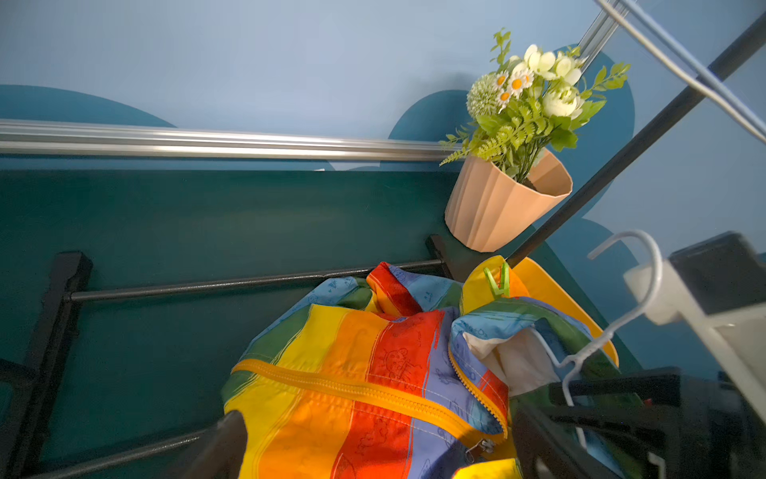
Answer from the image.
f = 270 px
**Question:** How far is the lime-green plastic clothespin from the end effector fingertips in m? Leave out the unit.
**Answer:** 0.306

